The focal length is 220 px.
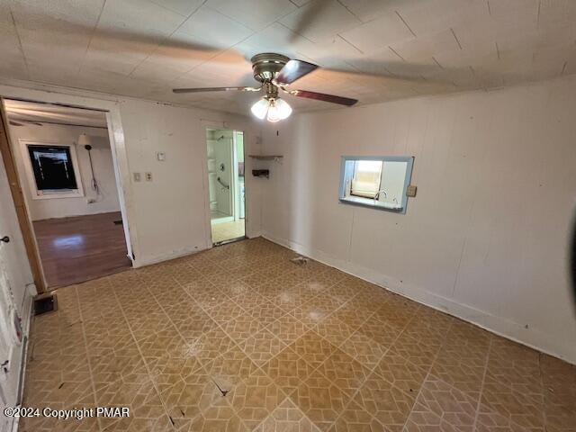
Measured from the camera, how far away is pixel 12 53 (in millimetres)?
1510

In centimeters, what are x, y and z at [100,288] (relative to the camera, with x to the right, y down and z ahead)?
(-215, 83, 254)

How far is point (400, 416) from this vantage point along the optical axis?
1.34m

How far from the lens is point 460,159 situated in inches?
82.0

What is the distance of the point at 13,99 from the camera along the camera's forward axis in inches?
83.5

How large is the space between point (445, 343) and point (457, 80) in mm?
2159

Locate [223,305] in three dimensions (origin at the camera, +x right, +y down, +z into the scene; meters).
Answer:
(-0.67, 0.93, 2.30)

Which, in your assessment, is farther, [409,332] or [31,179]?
[31,179]

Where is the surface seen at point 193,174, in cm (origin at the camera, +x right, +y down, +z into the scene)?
(-146, -64, 339)

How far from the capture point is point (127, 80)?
6.76 feet

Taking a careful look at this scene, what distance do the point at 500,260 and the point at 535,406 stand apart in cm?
105

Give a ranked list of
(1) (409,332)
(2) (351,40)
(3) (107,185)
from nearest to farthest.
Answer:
(2) (351,40), (1) (409,332), (3) (107,185)

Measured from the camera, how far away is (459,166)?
209 centimetres

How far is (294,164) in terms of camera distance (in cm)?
354

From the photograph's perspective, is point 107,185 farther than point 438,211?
Yes

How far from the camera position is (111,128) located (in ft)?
8.79

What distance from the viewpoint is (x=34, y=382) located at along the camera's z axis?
1.47 m

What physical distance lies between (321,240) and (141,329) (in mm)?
2371

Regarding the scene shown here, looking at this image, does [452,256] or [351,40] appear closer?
[351,40]

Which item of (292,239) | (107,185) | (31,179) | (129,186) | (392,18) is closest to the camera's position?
(392,18)

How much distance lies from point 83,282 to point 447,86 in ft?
14.2

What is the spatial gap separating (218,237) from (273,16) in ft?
12.5

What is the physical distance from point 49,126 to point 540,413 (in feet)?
27.5
